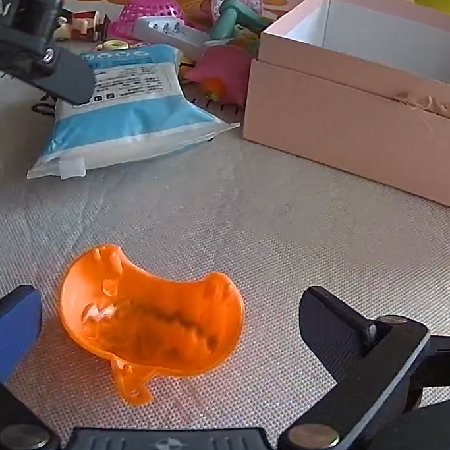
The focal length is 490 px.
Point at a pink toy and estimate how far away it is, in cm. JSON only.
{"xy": [145, 5], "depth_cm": 41.4}
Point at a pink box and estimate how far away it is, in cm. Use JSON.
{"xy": [438, 107], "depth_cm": 22.2}
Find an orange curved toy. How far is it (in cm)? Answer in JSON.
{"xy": [138, 306], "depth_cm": 13.3}
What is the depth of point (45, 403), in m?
0.149
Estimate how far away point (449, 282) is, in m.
0.200
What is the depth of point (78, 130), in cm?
22.9
